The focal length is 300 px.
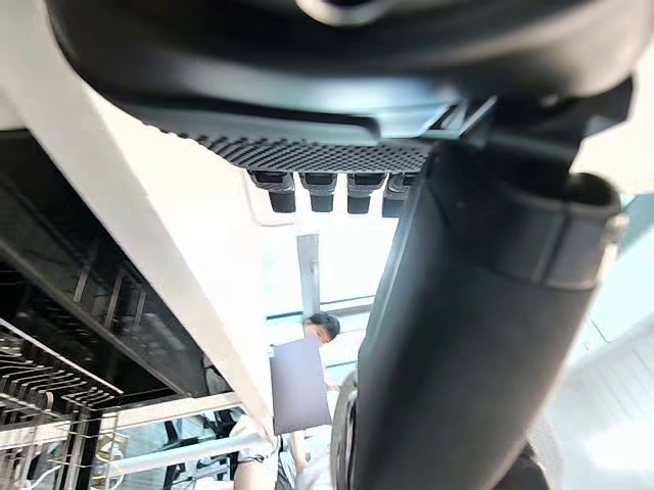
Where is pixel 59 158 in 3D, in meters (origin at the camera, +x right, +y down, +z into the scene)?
(-0.170, -0.060, 0.184)

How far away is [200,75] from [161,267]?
0.893ft

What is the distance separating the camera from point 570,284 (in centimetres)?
4.7

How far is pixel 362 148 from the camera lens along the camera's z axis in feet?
0.233

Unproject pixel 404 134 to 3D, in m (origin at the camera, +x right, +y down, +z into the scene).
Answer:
(0.012, -0.024, 0.059)

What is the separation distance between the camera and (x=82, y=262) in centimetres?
30.0

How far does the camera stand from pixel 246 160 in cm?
8.4

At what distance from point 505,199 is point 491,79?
17 mm

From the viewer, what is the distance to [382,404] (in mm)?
67

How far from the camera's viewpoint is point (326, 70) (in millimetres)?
45

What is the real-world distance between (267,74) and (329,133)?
17 mm

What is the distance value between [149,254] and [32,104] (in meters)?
0.130

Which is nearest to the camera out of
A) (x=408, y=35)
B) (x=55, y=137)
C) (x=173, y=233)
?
(x=408, y=35)

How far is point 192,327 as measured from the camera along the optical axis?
0.359 metres

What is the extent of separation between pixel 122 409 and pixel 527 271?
2.732 feet

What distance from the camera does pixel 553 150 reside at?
0.046 m

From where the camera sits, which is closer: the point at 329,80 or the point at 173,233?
the point at 329,80

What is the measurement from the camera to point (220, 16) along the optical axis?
0.041 m

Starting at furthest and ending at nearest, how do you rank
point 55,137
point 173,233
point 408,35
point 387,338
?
point 173,233 → point 55,137 → point 387,338 → point 408,35

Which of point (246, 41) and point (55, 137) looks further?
point (55, 137)

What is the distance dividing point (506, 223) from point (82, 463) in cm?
77.5

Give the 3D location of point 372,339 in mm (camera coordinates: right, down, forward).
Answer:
(7, 20, 74)
